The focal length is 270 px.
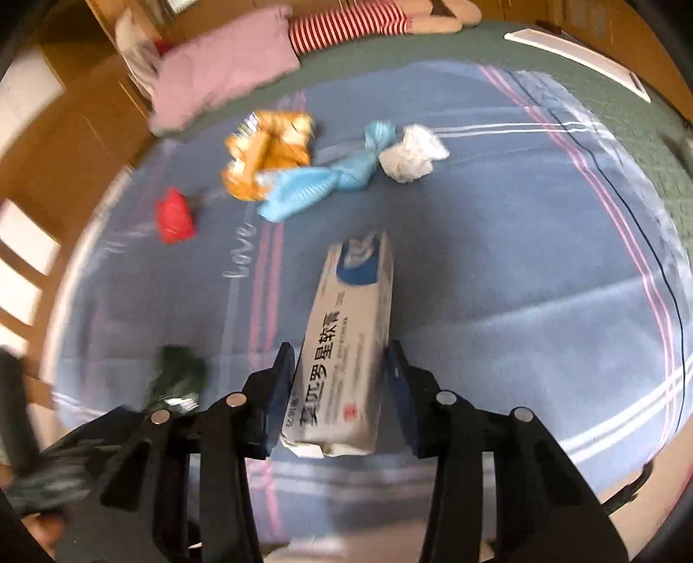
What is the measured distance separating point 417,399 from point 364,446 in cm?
3.1

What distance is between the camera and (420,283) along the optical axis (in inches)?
6.93

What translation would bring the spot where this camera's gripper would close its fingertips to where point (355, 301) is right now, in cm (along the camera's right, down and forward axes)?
(0.5, -2.7, 0.1)

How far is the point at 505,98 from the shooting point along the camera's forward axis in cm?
25.0

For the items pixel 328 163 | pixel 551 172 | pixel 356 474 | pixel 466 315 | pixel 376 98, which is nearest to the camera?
pixel 356 474

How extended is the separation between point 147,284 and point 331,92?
1.370ft

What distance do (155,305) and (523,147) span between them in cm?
44.0

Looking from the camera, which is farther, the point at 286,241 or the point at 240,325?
the point at 286,241

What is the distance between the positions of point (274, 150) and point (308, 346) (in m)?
0.216

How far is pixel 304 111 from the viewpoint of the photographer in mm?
359

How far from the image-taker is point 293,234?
0.763 feet

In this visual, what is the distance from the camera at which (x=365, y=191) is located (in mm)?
232

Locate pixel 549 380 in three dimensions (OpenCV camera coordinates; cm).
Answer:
(12.7, 6.1, 11.9)

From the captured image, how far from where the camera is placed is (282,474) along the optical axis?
0.139m

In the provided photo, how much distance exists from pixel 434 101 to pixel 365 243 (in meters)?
0.265

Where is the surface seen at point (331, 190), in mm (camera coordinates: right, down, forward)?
(-11, -85, 240)

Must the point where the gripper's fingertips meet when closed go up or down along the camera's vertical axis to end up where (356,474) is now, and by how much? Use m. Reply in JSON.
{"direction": "down", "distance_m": 0.079}

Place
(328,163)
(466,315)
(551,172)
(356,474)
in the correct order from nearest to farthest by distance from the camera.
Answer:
(356,474)
(466,315)
(551,172)
(328,163)

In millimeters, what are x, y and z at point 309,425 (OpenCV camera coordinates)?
(-13, 56, 92)

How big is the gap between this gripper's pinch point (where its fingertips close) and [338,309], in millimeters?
23

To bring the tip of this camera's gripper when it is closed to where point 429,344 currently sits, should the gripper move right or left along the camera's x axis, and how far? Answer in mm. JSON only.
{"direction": "right", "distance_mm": 52}

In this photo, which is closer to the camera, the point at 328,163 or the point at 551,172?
the point at 551,172

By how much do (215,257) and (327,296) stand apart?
167mm

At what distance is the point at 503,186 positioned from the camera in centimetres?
19.2

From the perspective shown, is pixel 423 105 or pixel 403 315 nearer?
pixel 403 315

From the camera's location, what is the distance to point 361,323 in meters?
0.119

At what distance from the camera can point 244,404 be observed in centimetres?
7.3
